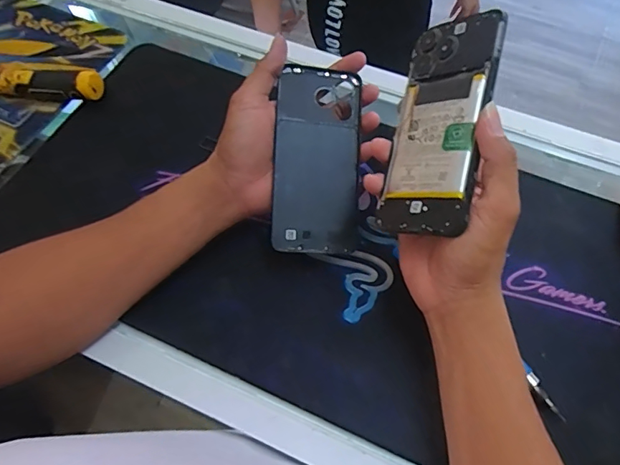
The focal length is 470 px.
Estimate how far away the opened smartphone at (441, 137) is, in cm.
33.0
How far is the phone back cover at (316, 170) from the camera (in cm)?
41.9
